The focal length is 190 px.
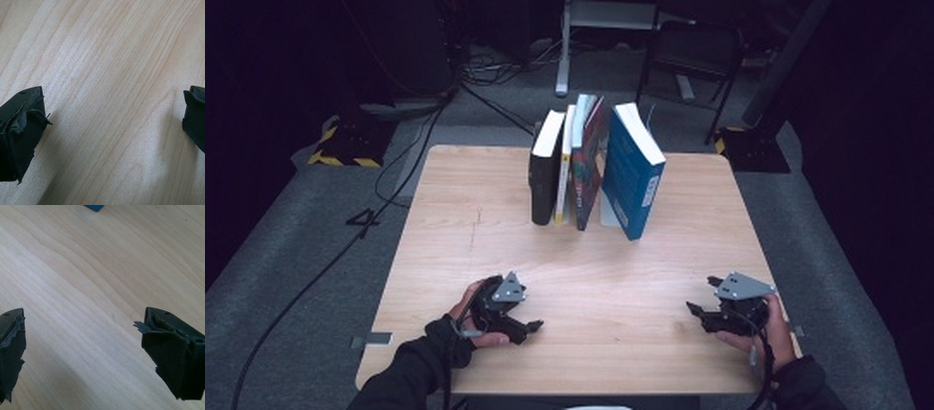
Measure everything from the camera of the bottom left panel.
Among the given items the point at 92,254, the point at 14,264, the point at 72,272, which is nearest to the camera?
the point at 14,264

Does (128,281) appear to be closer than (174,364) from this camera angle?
No

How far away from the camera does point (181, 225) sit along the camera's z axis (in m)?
0.286

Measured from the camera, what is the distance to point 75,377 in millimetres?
132

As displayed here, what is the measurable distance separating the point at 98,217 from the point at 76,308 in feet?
0.419

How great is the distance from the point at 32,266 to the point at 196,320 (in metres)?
0.164

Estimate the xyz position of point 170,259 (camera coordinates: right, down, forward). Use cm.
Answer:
(7.6, -5.5, 23.8)

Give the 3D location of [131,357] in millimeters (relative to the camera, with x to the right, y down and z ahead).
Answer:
(22, 39, 158)

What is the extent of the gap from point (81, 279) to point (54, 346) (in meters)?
0.067

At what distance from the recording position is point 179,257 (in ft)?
0.810

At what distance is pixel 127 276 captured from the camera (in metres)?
0.199

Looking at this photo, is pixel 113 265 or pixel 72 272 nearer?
pixel 72 272

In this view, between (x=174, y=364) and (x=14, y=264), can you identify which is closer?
(x=174, y=364)

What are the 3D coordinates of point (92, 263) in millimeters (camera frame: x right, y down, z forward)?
(-10, -43, 189)

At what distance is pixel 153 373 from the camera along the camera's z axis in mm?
159

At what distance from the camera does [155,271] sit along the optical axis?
0.219 m

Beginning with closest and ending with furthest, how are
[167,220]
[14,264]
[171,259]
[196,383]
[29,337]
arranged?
[196,383] → [29,337] → [14,264] → [171,259] → [167,220]

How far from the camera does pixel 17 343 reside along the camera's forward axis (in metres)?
0.080

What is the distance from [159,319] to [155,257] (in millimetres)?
155

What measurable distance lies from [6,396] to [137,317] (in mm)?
132

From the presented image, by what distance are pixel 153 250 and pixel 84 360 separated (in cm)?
15.8

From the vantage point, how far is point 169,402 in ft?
0.502

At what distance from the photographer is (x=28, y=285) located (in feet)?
0.492
